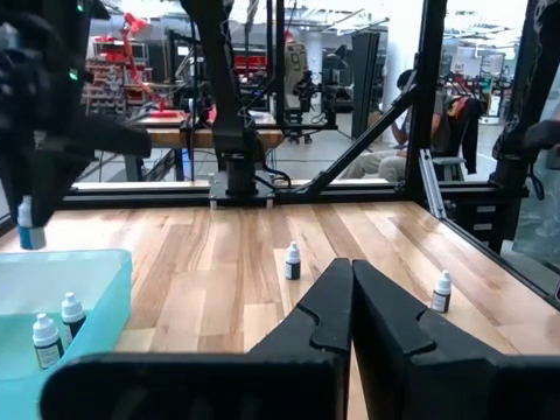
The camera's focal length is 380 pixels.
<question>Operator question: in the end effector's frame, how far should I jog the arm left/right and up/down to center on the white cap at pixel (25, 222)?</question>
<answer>Left: 27.1 cm, down: 6.3 cm</answer>
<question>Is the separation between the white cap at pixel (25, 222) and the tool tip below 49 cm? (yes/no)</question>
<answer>Yes</answer>
